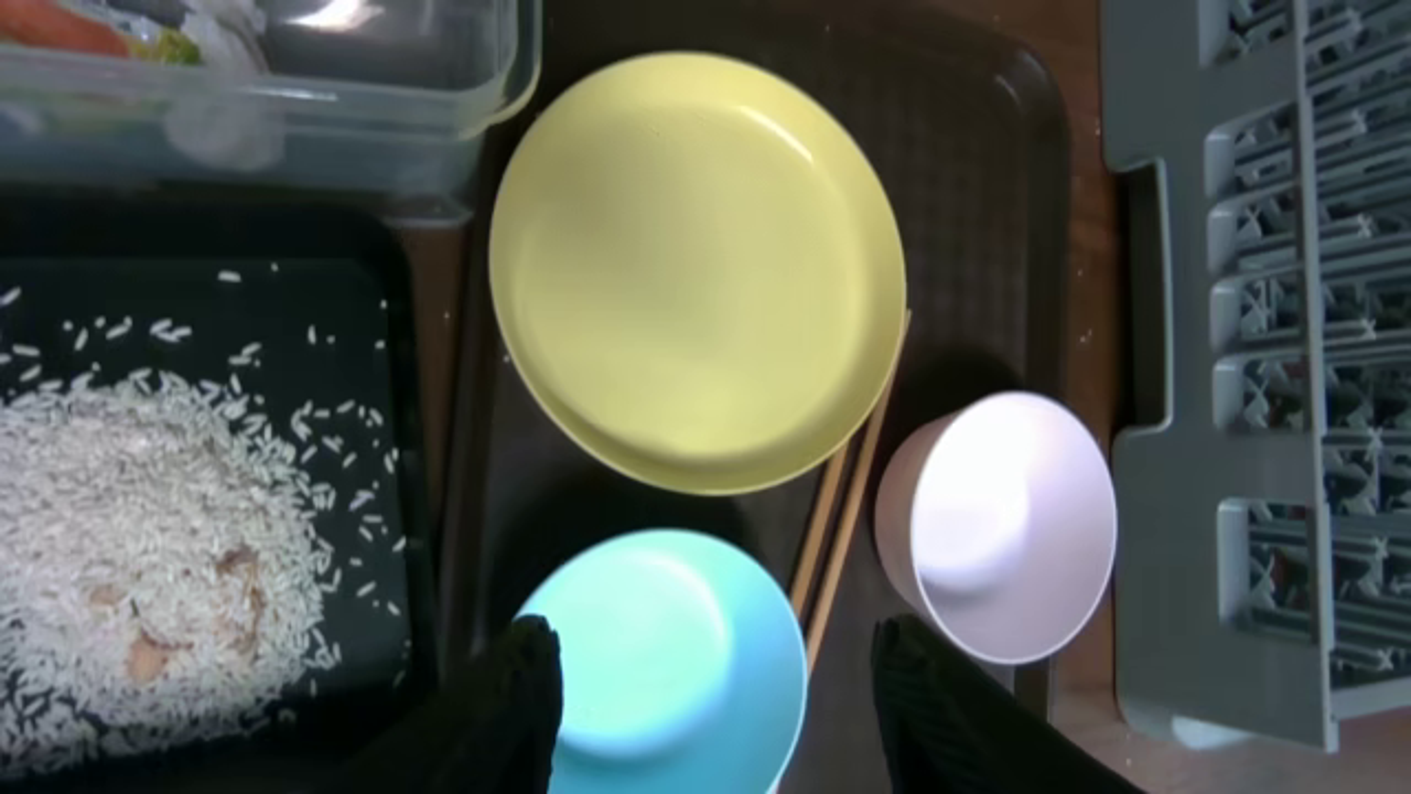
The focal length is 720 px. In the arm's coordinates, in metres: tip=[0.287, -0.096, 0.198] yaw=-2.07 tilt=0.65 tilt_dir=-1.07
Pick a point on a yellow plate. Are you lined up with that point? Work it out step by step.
Yellow plate: at (697, 274)
Where the gripper would land if lowered vertically: (510, 519)
Error right in the image ≈ 0.077 m
Error up in the image ≈ 0.106 m
Image right, in the arm's axes = (cos(yaw), sin(yaw)) = (cos(-2.07), sin(-2.07)) = (-0.479, -0.878)
Image up, in the arm's axes = (-sin(yaw), cos(yaw)) = (0.878, -0.479)
Move = error right × image right + error up × image up = 0.077 × (-0.479, -0.878) + 0.106 × (0.878, -0.479) = (0.056, -0.118) m
Target = tip + move = (0.287, -0.096) + (0.056, -0.118) = (0.343, -0.214) m
Distance to move = √(0.056² + (-0.118)²) = 0.131 m
Lined up (within 0.02 m)? 0.131 ≥ 0.02, so no
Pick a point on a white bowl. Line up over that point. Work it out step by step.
White bowl: at (997, 503)
Where the gripper would land if lowered vertically: (510, 519)
Error right in the image ≈ 0.245 m
Error up in the image ≈ 0.002 m
Image right, in the arm's axes = (cos(yaw), sin(yaw)) = (cos(-2.07), sin(-2.07)) = (-0.479, -0.878)
Image up, in the arm's axes = (-sin(yaw), cos(yaw)) = (0.878, -0.479)
Move = error right × image right + error up × image up = 0.245 × (-0.479, -0.878) + 0.002 × (0.878, -0.479) = (-0.116, -0.216) m
Target = tip + move = (0.287, -0.096) + (-0.116, -0.216) = (0.171, -0.312) m
Distance to move = √((-0.116)² + (-0.216)²) = 0.245 m
Already lined up (within 0.02 m)? 0.245 ≥ 0.02, so no
